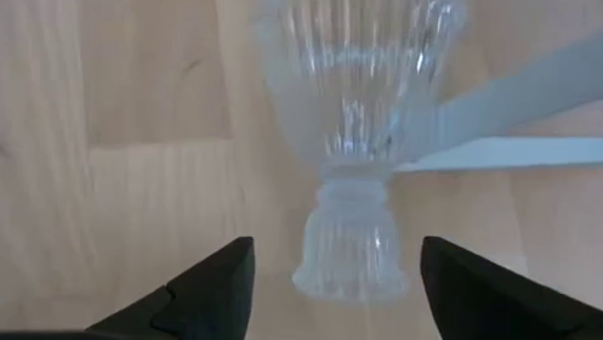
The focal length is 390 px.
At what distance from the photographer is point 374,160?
13.9 cm

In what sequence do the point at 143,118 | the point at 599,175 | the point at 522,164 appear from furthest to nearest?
the point at 599,175
the point at 522,164
the point at 143,118

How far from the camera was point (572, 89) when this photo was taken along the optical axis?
9.3 cm

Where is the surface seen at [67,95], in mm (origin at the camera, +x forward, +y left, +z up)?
(125, 75, 24)

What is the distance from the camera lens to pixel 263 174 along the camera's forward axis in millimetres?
147

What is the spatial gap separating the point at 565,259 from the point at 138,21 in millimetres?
228

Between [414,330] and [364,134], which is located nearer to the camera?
[364,134]

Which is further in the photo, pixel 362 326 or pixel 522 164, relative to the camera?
pixel 522 164

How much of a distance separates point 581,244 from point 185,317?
22.6cm

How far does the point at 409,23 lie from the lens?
16.1 cm

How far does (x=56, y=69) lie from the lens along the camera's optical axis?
0.126 metres

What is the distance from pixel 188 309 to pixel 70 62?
0.103 m

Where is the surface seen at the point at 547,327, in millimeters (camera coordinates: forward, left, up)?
(59, -38, -24)

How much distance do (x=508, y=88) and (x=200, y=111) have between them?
0.325 feet

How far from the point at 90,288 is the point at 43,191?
0.033m

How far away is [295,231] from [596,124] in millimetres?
204

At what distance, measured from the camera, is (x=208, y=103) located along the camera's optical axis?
5.65 inches

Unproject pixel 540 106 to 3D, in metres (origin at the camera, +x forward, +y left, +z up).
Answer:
(0.100, -0.060, 0.016)

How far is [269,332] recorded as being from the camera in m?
0.136

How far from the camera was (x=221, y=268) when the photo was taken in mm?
83

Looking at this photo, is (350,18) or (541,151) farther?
(541,151)

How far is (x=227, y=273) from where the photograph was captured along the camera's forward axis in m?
0.080

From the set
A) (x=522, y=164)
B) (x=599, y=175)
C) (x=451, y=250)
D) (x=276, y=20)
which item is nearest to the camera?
(x=451, y=250)
